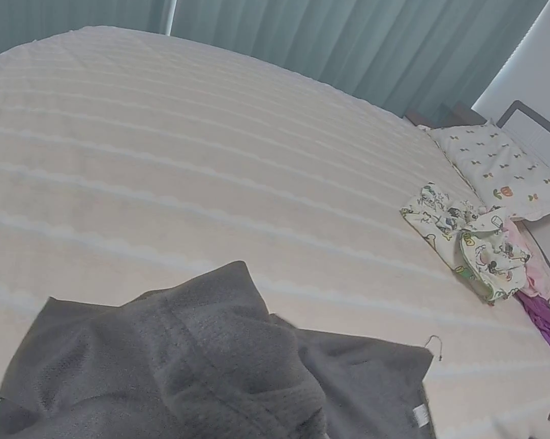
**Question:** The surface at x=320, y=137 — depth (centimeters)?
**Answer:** 59.5 centimeters

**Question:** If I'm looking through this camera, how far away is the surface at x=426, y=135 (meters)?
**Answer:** 1.209 meters

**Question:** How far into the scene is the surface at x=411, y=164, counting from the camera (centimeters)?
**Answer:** 73.8 centimeters

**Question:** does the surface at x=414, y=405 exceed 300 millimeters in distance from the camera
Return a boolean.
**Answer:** False

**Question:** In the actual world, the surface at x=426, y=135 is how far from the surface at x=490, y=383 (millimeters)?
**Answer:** 1235 millimeters

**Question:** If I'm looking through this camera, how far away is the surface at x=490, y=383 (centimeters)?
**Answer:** 25.7 centimeters

